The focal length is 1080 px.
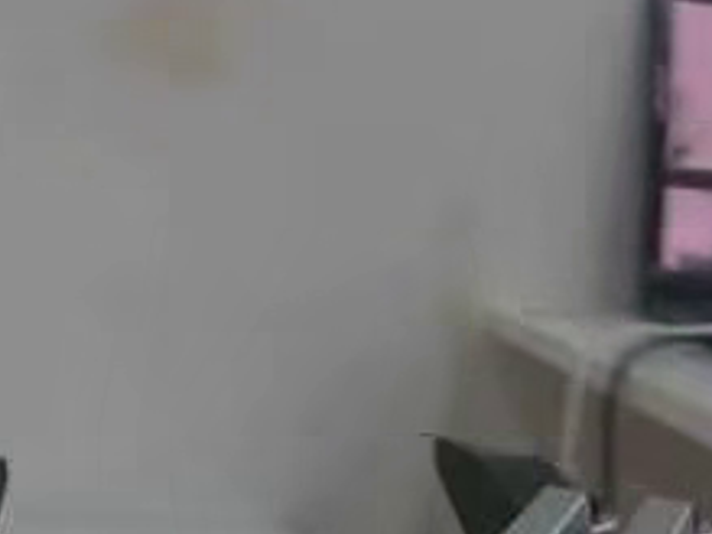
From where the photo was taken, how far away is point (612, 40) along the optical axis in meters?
0.78

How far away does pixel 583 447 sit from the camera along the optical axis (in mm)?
624

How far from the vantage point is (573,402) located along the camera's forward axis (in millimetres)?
620

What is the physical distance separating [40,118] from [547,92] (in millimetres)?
346

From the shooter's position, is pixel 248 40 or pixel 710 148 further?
pixel 710 148

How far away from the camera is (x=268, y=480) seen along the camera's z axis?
0.73m

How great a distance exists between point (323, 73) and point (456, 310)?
0.615ft

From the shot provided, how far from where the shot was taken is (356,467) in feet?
2.47

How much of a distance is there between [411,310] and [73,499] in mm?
258

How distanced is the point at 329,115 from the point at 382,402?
19.8 cm

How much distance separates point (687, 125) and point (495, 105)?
13.4 centimetres

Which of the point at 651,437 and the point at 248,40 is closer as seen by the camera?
the point at 248,40

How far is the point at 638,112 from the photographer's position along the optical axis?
2.594 ft

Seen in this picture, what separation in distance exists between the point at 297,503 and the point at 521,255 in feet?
0.75

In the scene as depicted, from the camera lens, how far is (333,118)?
71.5cm

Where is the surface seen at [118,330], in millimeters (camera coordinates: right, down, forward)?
(-153, 41, 683)

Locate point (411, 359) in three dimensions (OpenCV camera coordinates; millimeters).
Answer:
(34, 62, 756)

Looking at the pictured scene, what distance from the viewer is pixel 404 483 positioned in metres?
0.77

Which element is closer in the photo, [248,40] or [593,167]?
[248,40]

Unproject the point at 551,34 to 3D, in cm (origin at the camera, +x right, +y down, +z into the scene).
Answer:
(13.0, -16.0, 76.1)

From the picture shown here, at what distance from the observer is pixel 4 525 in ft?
2.14
